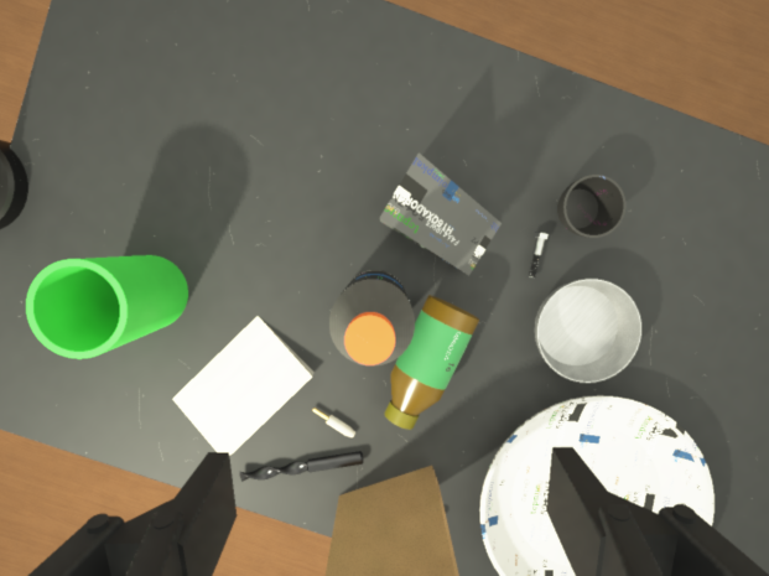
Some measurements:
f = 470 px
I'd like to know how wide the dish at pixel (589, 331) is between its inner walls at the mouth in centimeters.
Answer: 9.3 cm
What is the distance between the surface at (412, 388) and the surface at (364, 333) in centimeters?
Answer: 14.8 cm
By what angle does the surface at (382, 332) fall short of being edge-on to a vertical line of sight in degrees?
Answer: 90 deg
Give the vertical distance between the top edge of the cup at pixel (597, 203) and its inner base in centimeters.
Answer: 3.4 cm
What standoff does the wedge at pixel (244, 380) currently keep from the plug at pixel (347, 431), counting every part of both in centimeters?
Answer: 2.4 cm
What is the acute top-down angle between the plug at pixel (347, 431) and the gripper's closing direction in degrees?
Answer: 35 deg
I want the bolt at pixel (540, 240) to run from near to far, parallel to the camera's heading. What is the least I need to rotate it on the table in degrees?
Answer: 12 deg
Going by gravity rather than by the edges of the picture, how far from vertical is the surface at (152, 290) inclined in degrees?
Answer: 1 deg
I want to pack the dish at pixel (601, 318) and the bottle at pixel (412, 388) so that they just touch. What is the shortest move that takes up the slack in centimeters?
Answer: 5.3 cm
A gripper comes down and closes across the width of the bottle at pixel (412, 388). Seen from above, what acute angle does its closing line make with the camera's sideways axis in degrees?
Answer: 25 deg
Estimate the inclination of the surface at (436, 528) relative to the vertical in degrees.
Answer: 0 deg
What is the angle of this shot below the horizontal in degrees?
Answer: 84 deg
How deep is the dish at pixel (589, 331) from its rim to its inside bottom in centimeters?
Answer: 2.6 cm
